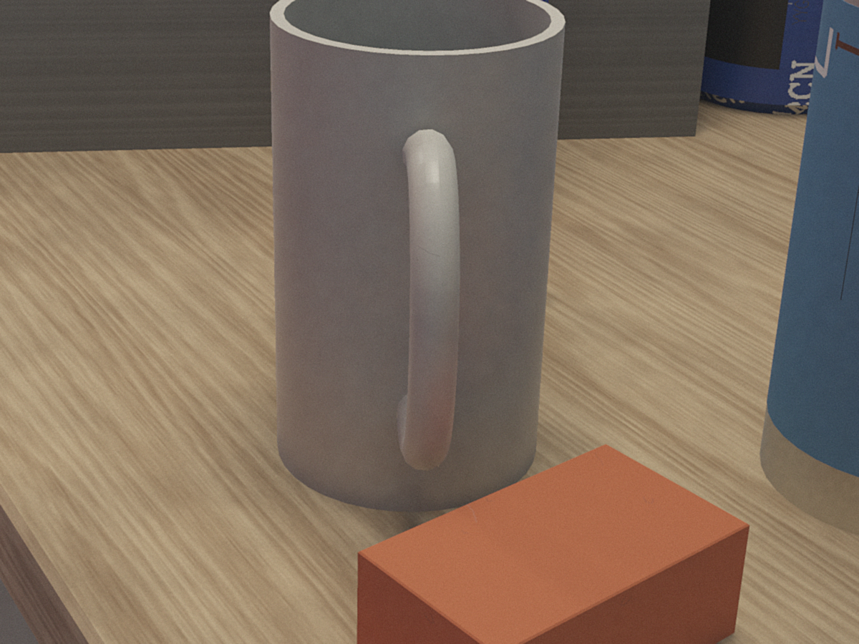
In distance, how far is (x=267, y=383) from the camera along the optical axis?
1.346 feet

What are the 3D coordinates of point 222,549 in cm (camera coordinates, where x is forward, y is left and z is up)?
(33.9, 4.6, -5.1)

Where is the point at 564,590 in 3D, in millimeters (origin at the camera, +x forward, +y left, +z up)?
(283, -25, -50)

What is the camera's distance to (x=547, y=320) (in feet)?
1.481

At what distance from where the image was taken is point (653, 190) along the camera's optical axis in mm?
552

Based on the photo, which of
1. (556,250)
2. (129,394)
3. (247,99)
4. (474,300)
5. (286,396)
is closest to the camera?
(474,300)

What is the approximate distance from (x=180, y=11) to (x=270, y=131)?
5.7cm

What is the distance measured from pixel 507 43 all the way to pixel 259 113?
0.232 metres

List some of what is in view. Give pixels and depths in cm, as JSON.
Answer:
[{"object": "mug", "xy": [363, 242], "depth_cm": 32.8}]

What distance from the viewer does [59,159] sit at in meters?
0.564

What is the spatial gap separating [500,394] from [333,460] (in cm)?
4.2

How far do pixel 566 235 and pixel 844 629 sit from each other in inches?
8.55

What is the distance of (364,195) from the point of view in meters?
0.323

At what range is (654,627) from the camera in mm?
295

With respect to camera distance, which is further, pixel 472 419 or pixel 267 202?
pixel 267 202

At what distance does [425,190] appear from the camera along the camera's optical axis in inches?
11.57

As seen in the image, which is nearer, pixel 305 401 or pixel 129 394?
pixel 305 401

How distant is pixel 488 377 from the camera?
1.135 ft
